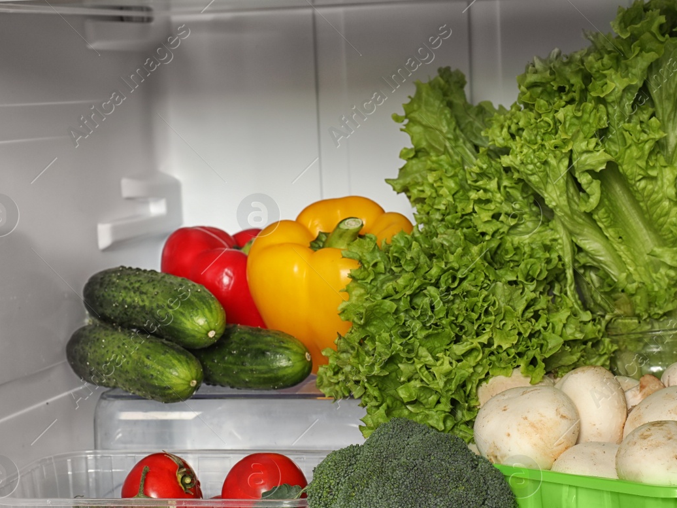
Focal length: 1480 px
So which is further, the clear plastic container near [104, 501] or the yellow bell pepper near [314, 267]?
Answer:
yellow bell pepper
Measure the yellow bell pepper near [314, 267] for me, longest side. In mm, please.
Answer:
107
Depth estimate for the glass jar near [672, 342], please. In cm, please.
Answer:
92.5
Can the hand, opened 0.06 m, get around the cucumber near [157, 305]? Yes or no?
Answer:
yes
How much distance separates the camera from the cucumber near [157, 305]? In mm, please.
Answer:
984
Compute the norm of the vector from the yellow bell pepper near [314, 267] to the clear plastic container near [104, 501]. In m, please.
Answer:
0.225
